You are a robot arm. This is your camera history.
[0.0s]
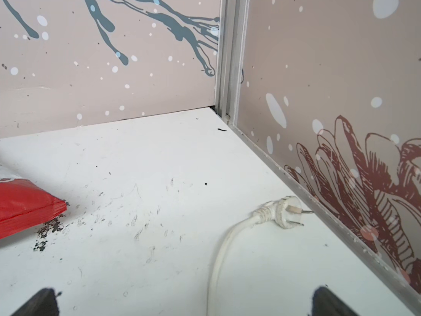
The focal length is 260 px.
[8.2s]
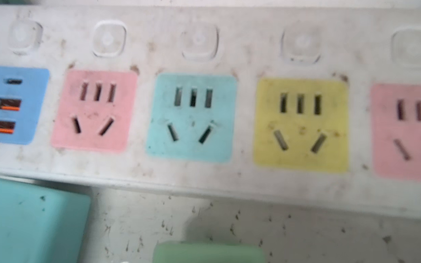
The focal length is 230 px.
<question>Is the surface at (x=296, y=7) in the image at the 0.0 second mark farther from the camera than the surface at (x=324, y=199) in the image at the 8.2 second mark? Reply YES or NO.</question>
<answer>YES</answer>
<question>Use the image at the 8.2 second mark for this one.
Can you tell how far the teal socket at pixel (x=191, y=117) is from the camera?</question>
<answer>92 millimetres</answer>
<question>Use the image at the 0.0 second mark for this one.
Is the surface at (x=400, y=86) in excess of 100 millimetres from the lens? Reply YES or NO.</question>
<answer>YES</answer>
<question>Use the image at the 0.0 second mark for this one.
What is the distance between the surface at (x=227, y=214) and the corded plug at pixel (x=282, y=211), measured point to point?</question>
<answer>59 millimetres</answer>
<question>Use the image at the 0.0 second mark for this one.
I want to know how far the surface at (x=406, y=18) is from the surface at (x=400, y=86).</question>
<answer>53 millimetres</answer>
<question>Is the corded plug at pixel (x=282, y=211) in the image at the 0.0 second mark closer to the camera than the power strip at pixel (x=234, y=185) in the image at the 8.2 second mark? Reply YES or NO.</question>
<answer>NO</answer>
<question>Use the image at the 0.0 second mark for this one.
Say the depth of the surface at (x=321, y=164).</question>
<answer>364 millimetres</answer>
